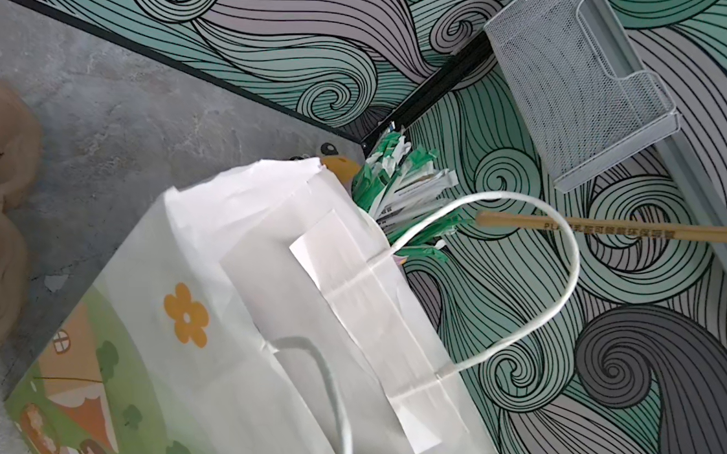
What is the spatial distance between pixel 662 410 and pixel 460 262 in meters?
0.357

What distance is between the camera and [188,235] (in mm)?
159

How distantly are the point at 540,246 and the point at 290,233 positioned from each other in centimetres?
57.0

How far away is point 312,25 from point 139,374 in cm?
61.4

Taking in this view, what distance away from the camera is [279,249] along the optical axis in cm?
27.5

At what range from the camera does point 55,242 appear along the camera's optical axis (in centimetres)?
37.2

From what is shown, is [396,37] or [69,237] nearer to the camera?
[69,237]

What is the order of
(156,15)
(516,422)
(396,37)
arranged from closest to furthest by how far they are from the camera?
(156,15) → (516,422) → (396,37)

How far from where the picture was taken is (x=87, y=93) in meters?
0.478

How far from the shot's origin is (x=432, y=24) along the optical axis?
0.780 meters

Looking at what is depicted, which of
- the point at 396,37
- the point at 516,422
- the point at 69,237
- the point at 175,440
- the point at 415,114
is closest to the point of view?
the point at 175,440

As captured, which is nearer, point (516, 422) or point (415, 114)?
point (516, 422)

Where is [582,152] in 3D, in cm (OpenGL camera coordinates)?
(28.7, 8.6, -62.1)

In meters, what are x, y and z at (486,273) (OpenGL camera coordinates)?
(0.212, -0.081, -0.782)

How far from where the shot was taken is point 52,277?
1.164 ft

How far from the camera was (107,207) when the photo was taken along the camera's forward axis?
1.406 ft

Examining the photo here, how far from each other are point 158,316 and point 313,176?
114 millimetres

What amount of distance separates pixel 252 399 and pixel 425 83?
0.807m

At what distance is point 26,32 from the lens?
462mm

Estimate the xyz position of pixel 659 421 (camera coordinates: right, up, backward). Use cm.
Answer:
(40.1, -25.1, -60.1)

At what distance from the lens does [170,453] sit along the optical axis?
19.2 centimetres

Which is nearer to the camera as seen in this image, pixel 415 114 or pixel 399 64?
pixel 399 64

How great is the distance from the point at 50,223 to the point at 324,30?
0.487 meters
